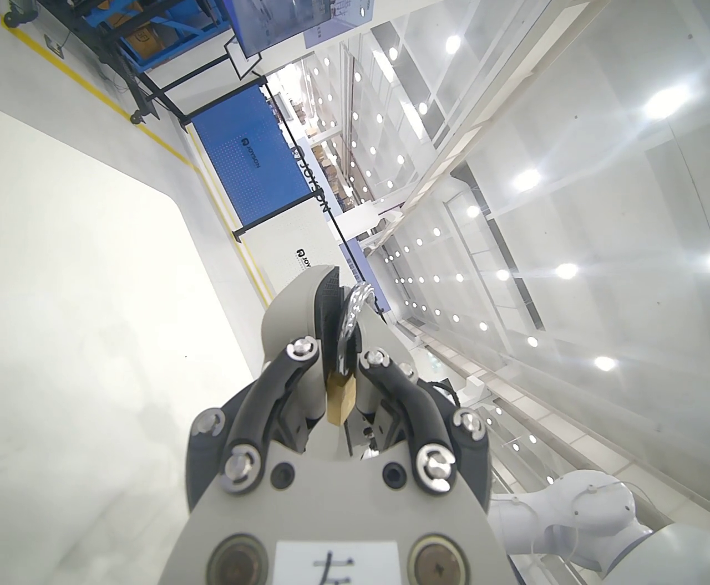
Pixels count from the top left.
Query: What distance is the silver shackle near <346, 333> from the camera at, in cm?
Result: Maybe 11.1 cm.
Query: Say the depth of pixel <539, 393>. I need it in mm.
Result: Close to 5461 mm.
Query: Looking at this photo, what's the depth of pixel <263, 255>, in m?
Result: It's 3.210 m away.
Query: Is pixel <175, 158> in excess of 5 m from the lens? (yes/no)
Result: No
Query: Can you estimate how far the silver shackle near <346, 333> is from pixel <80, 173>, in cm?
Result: Roughly 47.9 cm in a straight line.
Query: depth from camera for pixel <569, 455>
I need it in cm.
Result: 460.7 cm from the camera.
